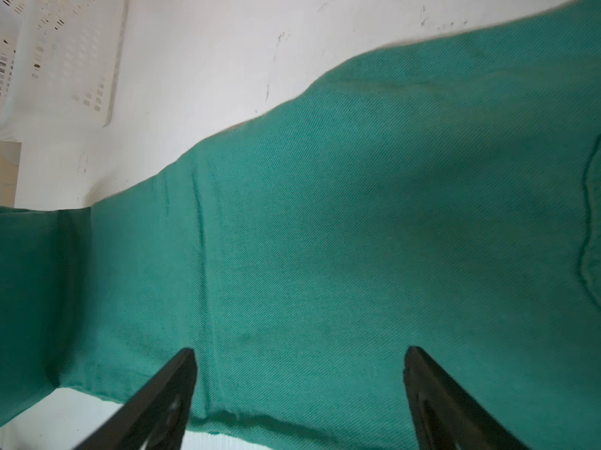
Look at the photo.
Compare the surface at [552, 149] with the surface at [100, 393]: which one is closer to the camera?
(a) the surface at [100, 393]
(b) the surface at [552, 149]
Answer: (b)
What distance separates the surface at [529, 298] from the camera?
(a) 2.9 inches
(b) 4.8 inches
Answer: (b)
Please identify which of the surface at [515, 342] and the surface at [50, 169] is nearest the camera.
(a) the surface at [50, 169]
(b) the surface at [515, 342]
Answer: (b)
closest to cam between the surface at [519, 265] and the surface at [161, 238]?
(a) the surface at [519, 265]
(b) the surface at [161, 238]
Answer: (a)
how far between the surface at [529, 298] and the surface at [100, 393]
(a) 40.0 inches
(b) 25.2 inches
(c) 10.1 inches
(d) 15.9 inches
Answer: (d)
